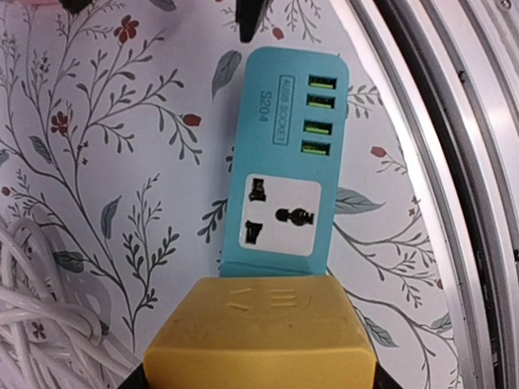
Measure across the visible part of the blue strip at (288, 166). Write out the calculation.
Actual size ≈ 4.8 cm
Endpoints: (233, 159), (339, 173)
Size in pixels = √((339 − 233)² + (173 − 159)²) = 107 px
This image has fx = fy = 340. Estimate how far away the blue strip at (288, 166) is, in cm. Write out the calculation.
Distance from the camera = focal length × actual size ÷ size in pixels = 340 × 4.8 ÷ 107 = 15.3 cm
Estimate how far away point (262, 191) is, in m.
0.150
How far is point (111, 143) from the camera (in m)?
0.185
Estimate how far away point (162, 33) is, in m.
0.179
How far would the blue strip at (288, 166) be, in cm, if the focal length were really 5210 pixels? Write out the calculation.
Distance from the camera = focal length × actual size ÷ size in pixels = 5210 × 4.8 ÷ 107 = 233.7 cm
